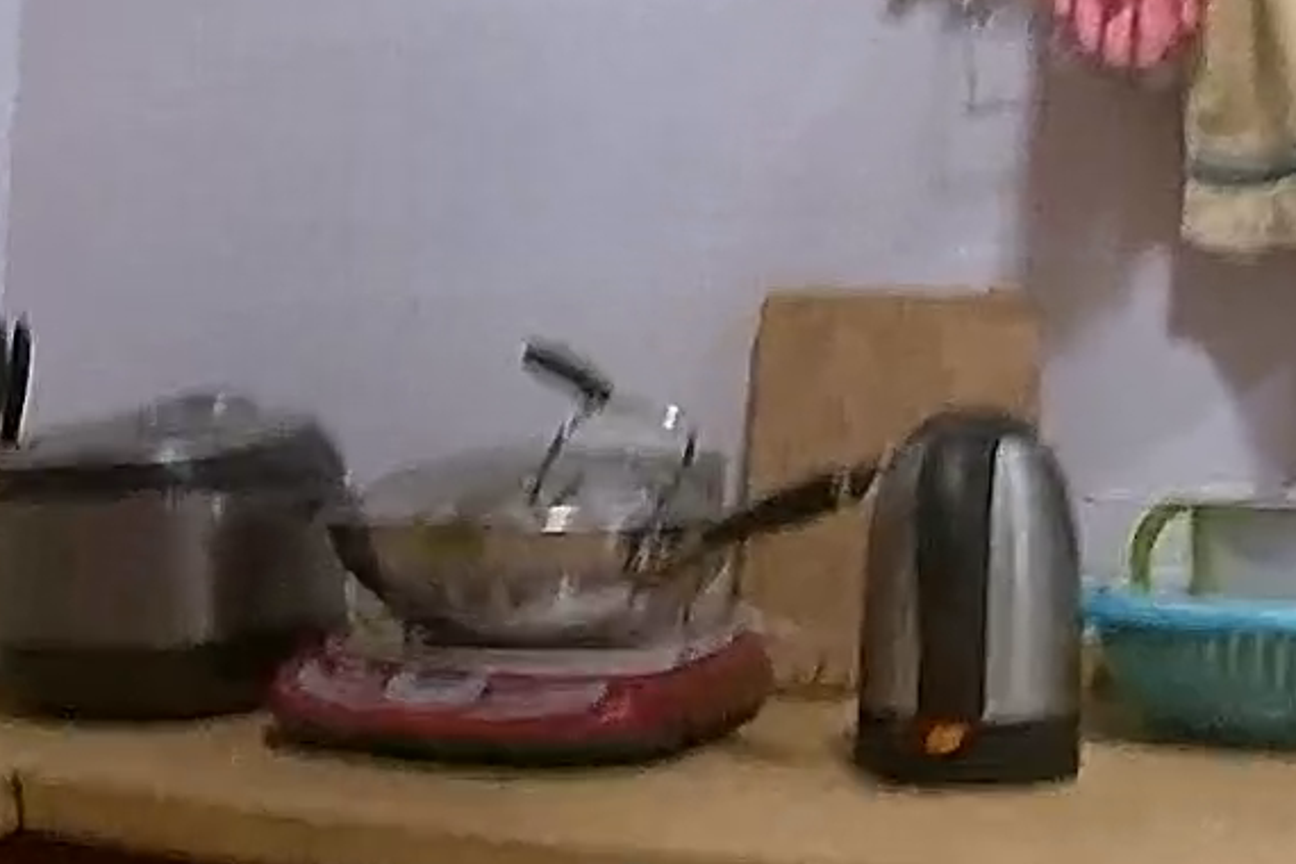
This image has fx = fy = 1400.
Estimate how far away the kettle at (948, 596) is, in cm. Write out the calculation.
Actual size: about 13.7 cm
Opposite edges: (865, 592), (1079, 604)
Size in the image = sqrt((1079 - 865)^2 + (604 - 592)^2) = 214 px
Depth = focal length * actual size / size in the image = 1400 * 13.7 / 214 = 89.6 cm
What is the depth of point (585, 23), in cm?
130.7
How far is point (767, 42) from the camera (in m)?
1.254
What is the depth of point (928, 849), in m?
0.719
